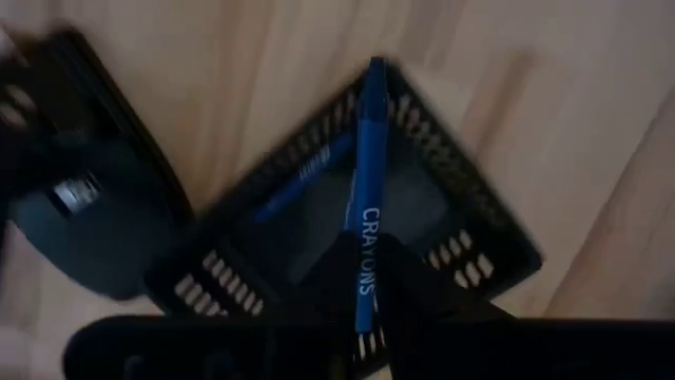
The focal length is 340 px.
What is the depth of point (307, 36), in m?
0.178
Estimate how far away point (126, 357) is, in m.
0.035
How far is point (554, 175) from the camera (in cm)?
19.0
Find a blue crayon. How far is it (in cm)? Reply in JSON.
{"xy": [333, 151], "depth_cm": 18.5}
